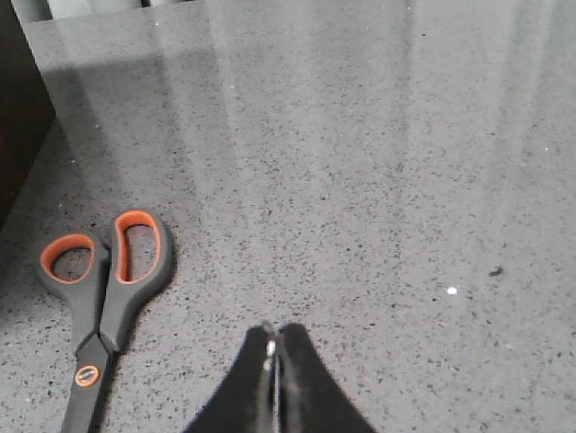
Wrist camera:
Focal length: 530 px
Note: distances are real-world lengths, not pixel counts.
<question>how far away is the spot at (x=18, y=216) from the spot at (x=278, y=114)
Answer in a sentence.</question>
<answer>It comes to 20.7 cm.</answer>
<question>Depth estimate for the spot at (x=278, y=114), please. Answer in a sentence.</question>
<answer>It's 43.5 cm away.</answer>
<question>Give the depth of the spot at (x=18, y=216) relative to the camera. Answer in a sentence.</question>
<answer>It's about 35.6 cm away.</answer>
<question>Depth to the spot at (x=185, y=225), please. Tell me briefly.</question>
<answer>Around 33.6 cm.</answer>
